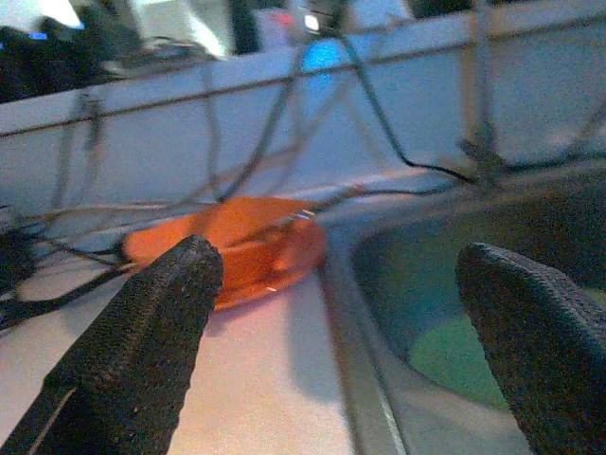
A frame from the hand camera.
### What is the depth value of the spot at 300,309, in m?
0.338 m.

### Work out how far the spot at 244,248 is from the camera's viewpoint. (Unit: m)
0.339 m.

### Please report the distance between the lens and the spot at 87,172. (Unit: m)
0.557 m.

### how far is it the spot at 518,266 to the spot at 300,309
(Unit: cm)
27.1 cm.

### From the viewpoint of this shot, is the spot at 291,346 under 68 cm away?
Yep.

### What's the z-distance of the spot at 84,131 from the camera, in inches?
21.3 in.

